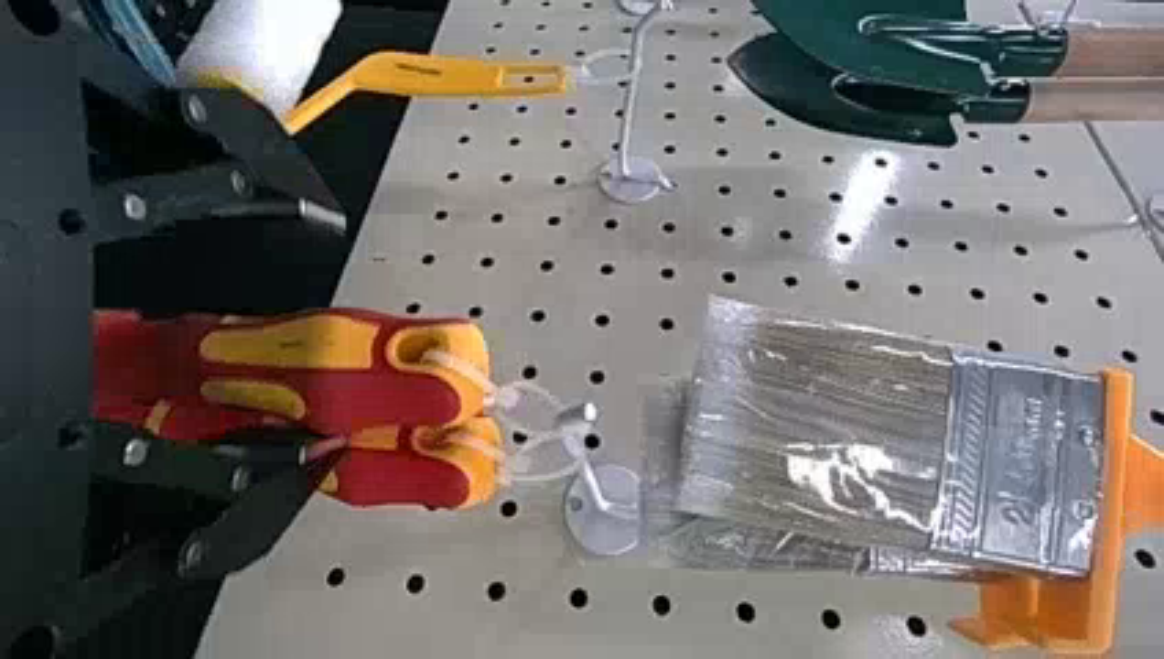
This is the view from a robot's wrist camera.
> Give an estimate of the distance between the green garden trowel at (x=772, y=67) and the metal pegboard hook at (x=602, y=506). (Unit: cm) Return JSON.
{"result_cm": 18.8}
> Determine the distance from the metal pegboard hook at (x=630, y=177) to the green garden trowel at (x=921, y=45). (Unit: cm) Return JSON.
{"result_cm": 14.1}
